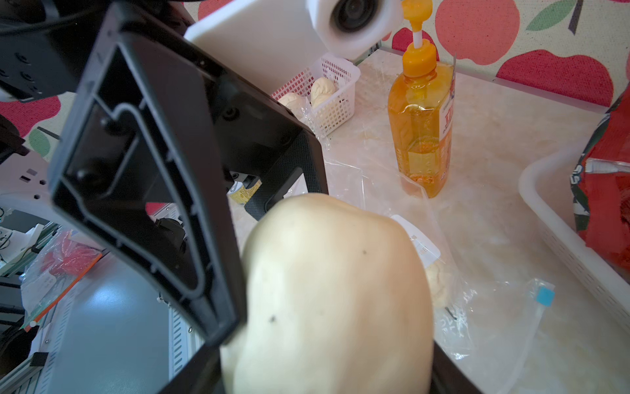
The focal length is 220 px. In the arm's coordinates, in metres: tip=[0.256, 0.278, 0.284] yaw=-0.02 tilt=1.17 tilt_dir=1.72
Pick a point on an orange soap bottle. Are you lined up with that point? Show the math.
Orange soap bottle: pixel (421, 126)
Where the gripper would land if lowered straight down: (392, 359)
Offset right in the image: about 0.096 m
Offset up in the image: about 0.211 m
Image right, in the arm's axes = (cos(yaw), sin(yaw)) = (cos(-0.02), sin(-0.02)) = (1.000, -0.020)
Image up, in the arm's axes = (-sin(yaw), cos(yaw)) = (0.020, 1.000)
Move = offset right * image right + offset up * image up = 0.096 * (1.000, -0.020) + 0.211 * (0.020, 1.000) = (0.100, 0.209) m
Target = tip + move = (0.256, 0.278) + (0.100, 0.209) = (0.356, 0.487) m
Distance to move = sqrt(0.100^2 + 0.209^2) = 0.232 m
Lined up (within 0.02 m)? 0.232 >= 0.02, so no
